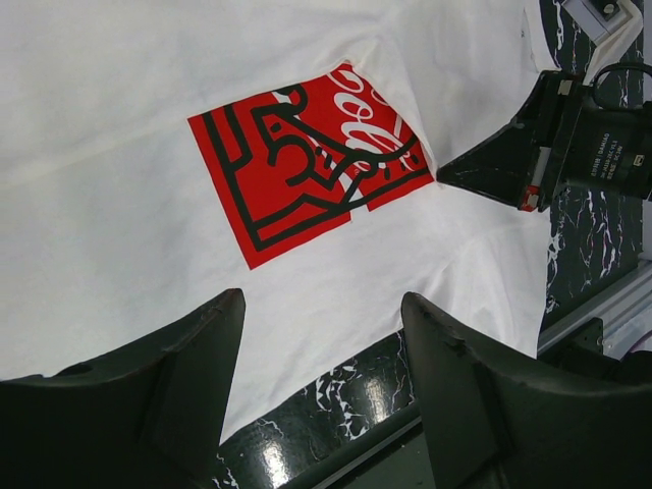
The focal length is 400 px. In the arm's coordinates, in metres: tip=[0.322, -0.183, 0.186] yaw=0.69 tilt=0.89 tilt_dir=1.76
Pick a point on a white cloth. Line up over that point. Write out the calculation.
White cloth: pixel (118, 241)
Spot straight below the gripper: (206, 250)
Error right in the picture: about -0.059 m
Error up in the picture: about 0.009 m
Picture right, in the arm's axes = (cos(yaw), sin(yaw)) = (cos(0.69), sin(0.69)) = (0.771, 0.637)
Picture up, in the arm's axes = (-sin(yaw), cos(yaw)) = (-0.637, 0.771)
Move = error right * picture right + error up * picture up = -0.059 * (0.771, 0.637) + 0.009 * (-0.637, 0.771) = (-0.051, -0.031) m
Goal = tip + move = (0.322, -0.183) + (-0.051, -0.031) = (0.271, -0.214) m
Length of the move = sqrt((-0.051)^2 + (-0.031)^2) = 0.060 m
Lined up before the move (within 0.02 m)? 0.060 >= 0.02, so no
